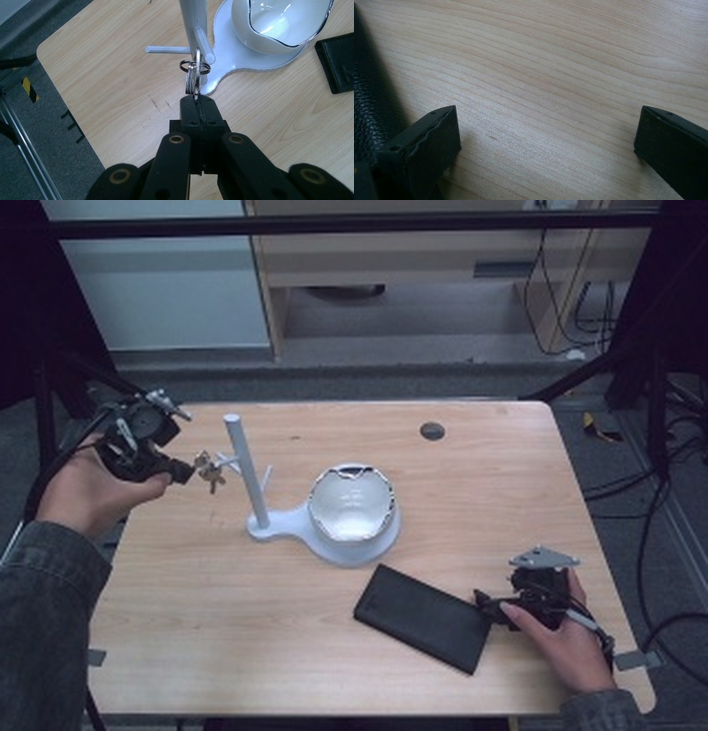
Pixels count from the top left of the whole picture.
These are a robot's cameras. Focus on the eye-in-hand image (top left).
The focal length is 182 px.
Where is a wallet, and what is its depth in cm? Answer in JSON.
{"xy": [339, 63], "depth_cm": 29.3}
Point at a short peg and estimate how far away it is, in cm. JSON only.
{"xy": [204, 43], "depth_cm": 10.6}
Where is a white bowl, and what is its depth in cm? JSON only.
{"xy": [280, 21], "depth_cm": 32.0}
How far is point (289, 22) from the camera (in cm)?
31.3
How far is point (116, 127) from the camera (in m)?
0.349
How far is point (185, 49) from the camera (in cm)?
19.9
